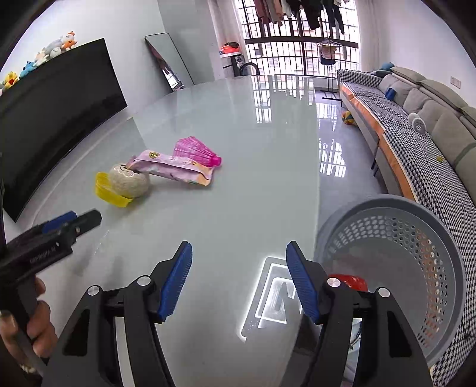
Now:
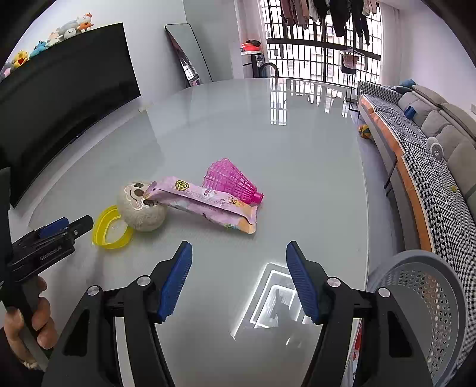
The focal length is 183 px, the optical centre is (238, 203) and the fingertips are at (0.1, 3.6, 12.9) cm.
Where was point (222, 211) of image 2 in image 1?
[185, 170]
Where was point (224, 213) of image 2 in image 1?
[186, 171]
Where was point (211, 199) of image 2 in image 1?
[176, 162]
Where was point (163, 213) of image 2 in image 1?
[146, 179]
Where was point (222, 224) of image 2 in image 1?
[185, 180]
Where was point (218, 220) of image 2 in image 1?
[181, 177]
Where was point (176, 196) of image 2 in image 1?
[150, 163]
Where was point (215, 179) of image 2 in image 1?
[182, 150]
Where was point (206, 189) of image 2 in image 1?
[172, 156]
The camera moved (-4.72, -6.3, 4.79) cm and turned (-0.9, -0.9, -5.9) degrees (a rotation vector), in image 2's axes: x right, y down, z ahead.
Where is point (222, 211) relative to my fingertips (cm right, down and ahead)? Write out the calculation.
In image 1: (185, 170)
Lens distortion: small
Without the rotation = (185, 170) rotated by (0.9, 0.9, 5.9) degrees = (192, 162)
Parallax in y = 162 − 211 = -49 px
Pixels from centre = 162 − 203 = -41 px
Depth = (focal length × move down − pixels from centre × move ahead) ÷ parallax = (183 × (-6.3) − (-41) × 4.79) ÷ (-49) = (-1152.9 − (-196.39)) ÷ (-49) = -956.51 ÷ (-49) = 19.5 cm
Right of the camera = (x − centre x) × depth ÷ focal length = (222 − 238) × 19.5 ÷ 183 = -1.7 cm
Down from the camera = (y − centre y) × depth ÷ focal length = (211 − 203) × 19.5 ÷ 183 = 0.9 cm
From the fingertips = (right, down, depth) − fingertips = (-1.7, 0.9, 19.5) − (0.1, 3.6, 12.9) = (-1.8, -2.7, 6.6) cm
Between the fingers? no
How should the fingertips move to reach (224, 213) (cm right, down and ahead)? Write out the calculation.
In image 1: (186, 171)
Lens distortion: small
Without the rotation = (186, 171) rotated by (0.9, 0.9, 5.9) degrees = (193, 163)
Parallax in y = 163 − 213 = -50 px
Pixels from centre = 163 − 203 = -40 px
Depth = (focal length × move down − pixels from centre × move ahead) ÷ parallax = (183 × (-6.3) − (-40) × 4.79) ÷ (-50) = (-1152.9 − (-191.6)) ÷ (-50) = -961.3 ÷ (-50) = 19.2 cm
Right of the camera = (x − centre x) × depth ÷ focal length = (224 − 238) × 19.2 ÷ 183 = -1.5 cm
Down from the camera = (y − centre y) × depth ÷ focal length = (213 − 203) × 19.2 ÷ 183 = 1.0 cm
From the fingertips = (right, down, depth) − fingertips = (-1.5, 1.0, 19.2) − (0.1, 3.6, 12.9) = (-1.6, -2.6, 6.3) cm
Between the fingers? no
